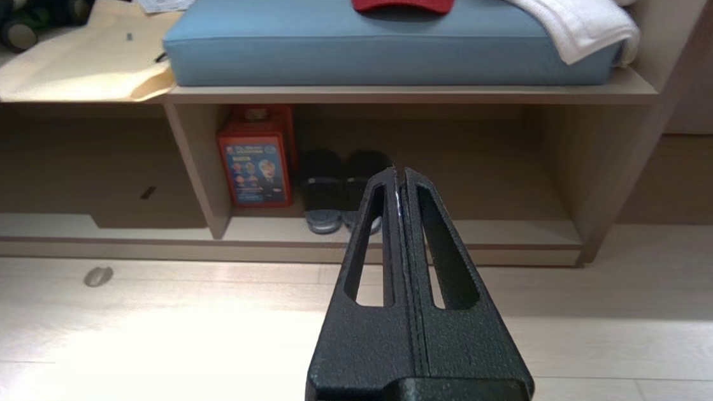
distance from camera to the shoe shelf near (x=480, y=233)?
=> 90.3 centimeters
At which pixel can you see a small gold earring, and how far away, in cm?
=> small gold earring not found
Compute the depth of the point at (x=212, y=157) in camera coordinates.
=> 85.7 centimeters
